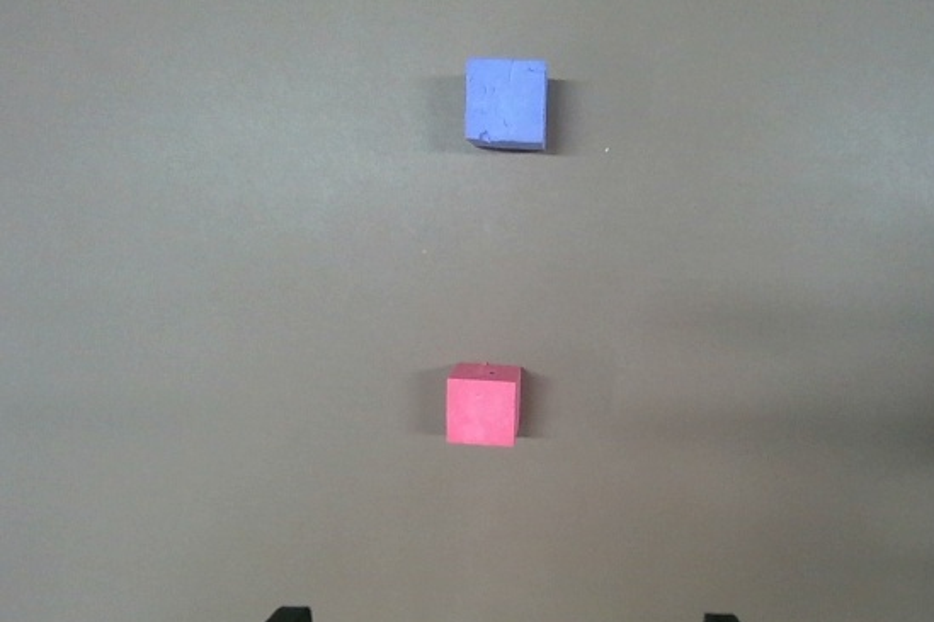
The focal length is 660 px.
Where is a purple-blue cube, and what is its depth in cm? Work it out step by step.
Pixel: (509, 104)
Edge pixels: (465, 105), (546, 105)
Size in the image = 546 − 465 = 81 px
Real size ≈ 6.3 cm
Depth = focal length × real size ÷ size in the image = 660 × 6.3 ÷ 81 = 51.3 cm
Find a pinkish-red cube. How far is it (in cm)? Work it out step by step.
Pixel: (484, 405)
Edge pixels: (446, 405), (519, 405)
Size in the image = 519 − 446 = 73 px
Real size ≈ 6.4 cm
Depth = focal length × real size ÷ size in the image = 660 × 6.4 ÷ 73 = 57.9 cm
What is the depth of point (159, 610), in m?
0.703
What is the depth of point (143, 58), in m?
0.558
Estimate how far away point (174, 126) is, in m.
0.572
